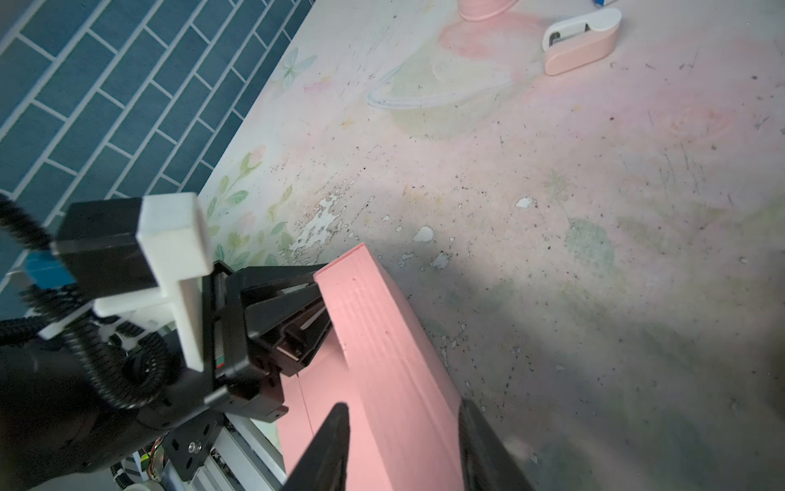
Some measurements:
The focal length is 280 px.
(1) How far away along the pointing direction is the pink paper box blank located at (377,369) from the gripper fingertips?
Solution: 4.1 centimetres
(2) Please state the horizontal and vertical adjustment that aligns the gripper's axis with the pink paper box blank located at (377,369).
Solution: left 1.0 centimetres; down 2.4 centimetres
